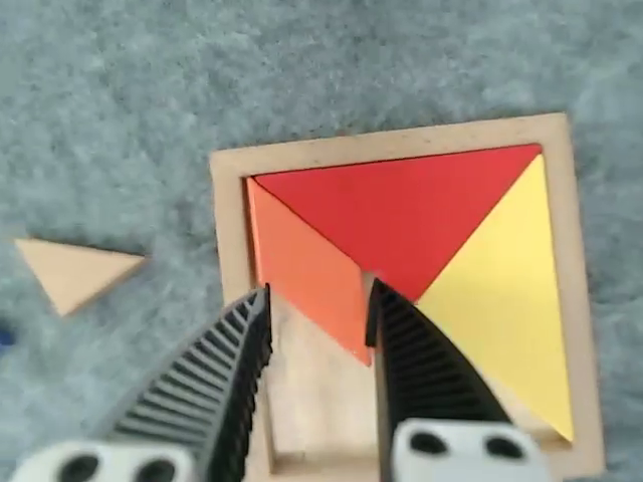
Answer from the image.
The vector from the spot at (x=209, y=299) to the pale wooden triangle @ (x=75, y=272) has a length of 1.8 inches.
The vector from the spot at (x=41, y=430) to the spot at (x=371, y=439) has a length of 4.8 inches.
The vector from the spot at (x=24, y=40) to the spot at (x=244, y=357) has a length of 6.2 inches.
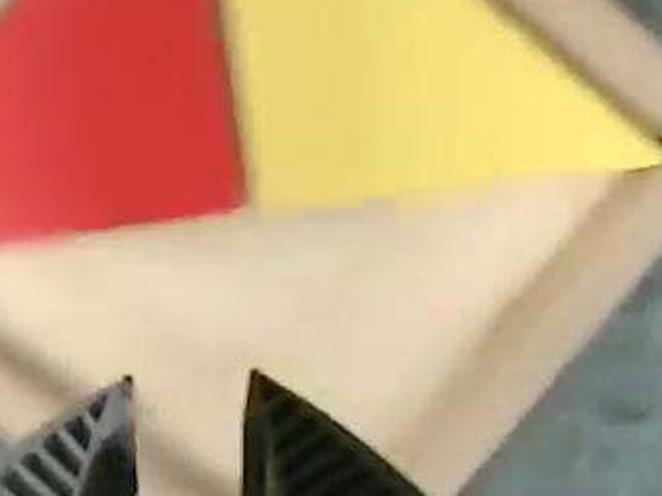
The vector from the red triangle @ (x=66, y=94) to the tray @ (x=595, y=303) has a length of 3.9 inches.
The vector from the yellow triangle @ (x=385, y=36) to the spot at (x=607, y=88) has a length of 1.5 inches.
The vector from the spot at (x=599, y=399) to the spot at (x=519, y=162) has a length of 2.0 inches.
